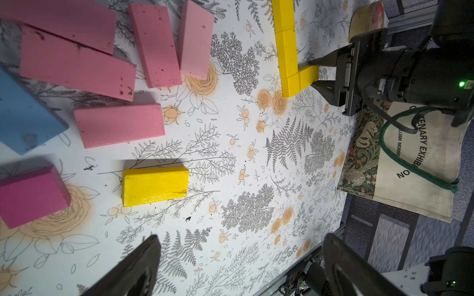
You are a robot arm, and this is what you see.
Looking down the gripper's axis, the fingertips are behind the yellow brick near 285,36 by 220 millimetres.
The approach-axis offset between the TCP and the yellow block near 150,185 is 68 millimetres.
Pointing the fingers straight at the magenta block near 148,16 calls for a shift of 74 millimetres to the left and 116 millimetres up.
Projected onto the approach axis, the distance from the fingertips to the magenta block near 148,16 comes to 105 millimetres.
With respect to the fingers, the yellow block near 150,185 is located on the left.
The lateral move that lines the hand up with the yellow brick near 285,36 is 67 millimetres to the right.
